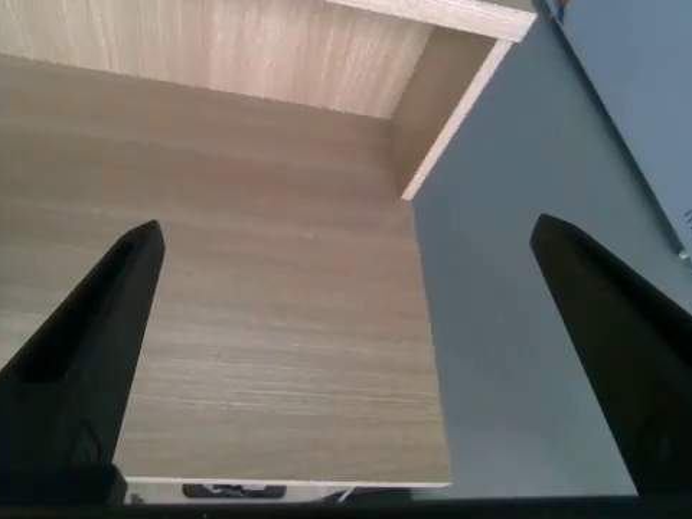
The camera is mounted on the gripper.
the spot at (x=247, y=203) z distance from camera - 0.557 metres
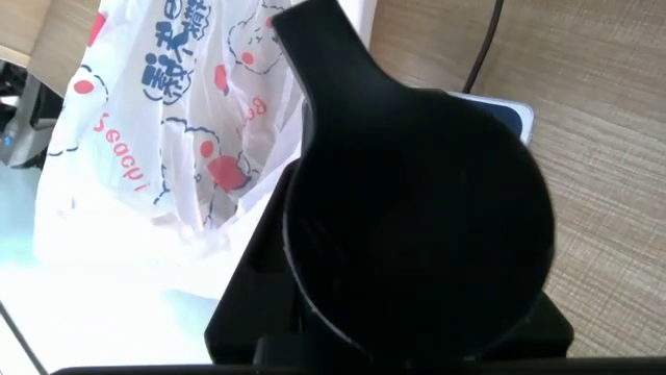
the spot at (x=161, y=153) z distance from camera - 0.329 metres
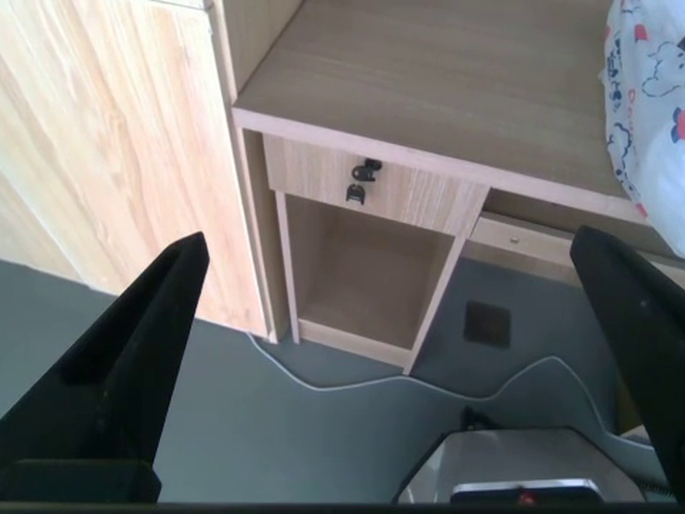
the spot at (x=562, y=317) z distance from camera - 1.140 metres
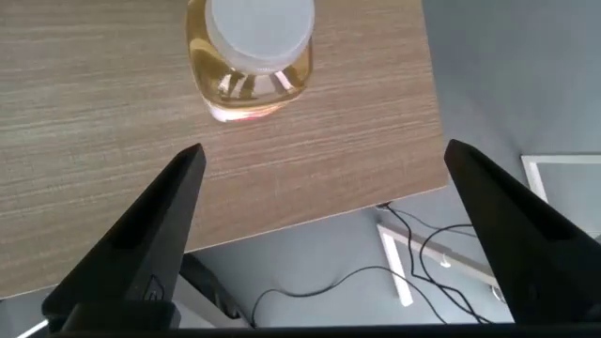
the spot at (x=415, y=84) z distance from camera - 0.335 metres
